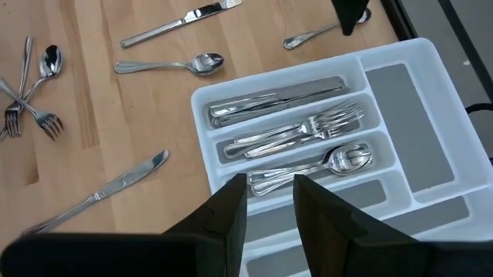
Q: gripper has to go right for the tray at pixel [431, 70]? Return a boolean.
A: true
Q: Would the hand remain short of the tray at pixel [431, 70] following a 20 cm forward move along its axis? Return a boolean.
A: true
Q: My camera shows the tray at pixel [431, 70]; should I move up or down in this frame to point straight at it?
A: up
